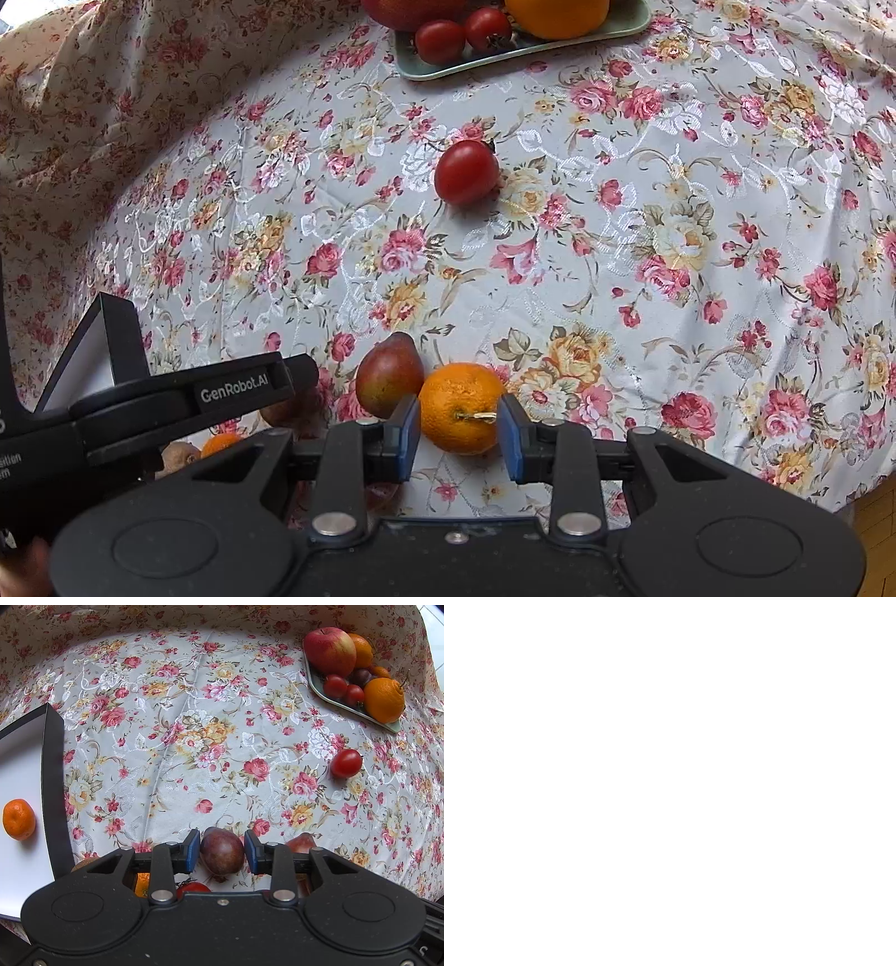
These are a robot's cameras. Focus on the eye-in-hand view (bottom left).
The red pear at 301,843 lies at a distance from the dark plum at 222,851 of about 6.8 centimetres.
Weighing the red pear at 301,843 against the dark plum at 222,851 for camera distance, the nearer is the dark plum.
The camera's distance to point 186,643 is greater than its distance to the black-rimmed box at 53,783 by 8.9 centimetres.
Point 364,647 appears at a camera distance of 20.6 centimetres.
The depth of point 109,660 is 21.3 centimetres.
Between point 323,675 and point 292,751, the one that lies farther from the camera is point 323,675.
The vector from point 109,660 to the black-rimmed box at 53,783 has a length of 18.2 centimetres.
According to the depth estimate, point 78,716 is 18.7 centimetres from the camera.
